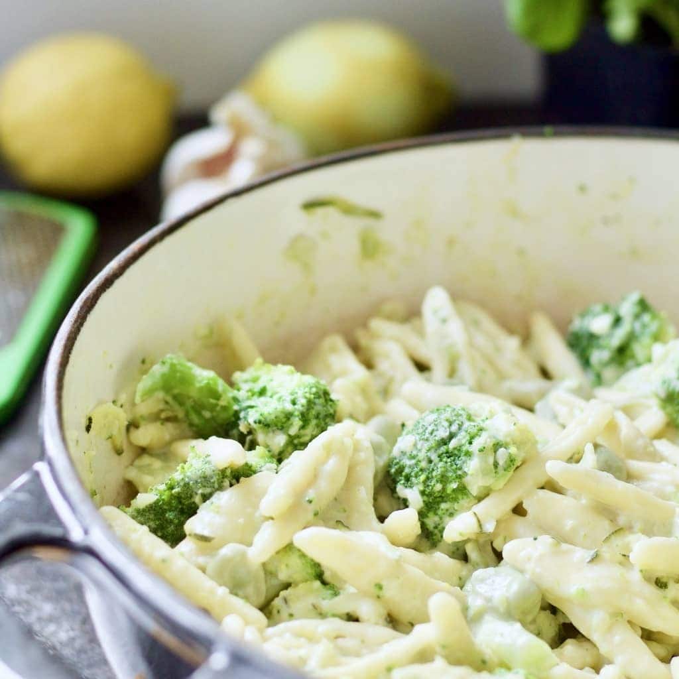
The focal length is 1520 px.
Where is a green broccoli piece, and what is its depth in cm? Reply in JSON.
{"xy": [190, 492], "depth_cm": 40.8}
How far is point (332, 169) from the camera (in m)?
0.47
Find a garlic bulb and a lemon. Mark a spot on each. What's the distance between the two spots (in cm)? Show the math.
Garlic bulb: pixel (225, 154), depth: about 60.5 cm
Lemon: pixel (350, 85), depth: about 60.9 cm
Offset across the image: about 5.7 cm
Depth offset = 60.9 - 60.5 = 0.4 cm
Straight-line distance = sqrt(offset across the image^2 + depth offset^2) = sqrt(5.7^2 + 0.4^2) = 5.7 cm
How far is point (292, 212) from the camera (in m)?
0.47
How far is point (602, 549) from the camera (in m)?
0.40
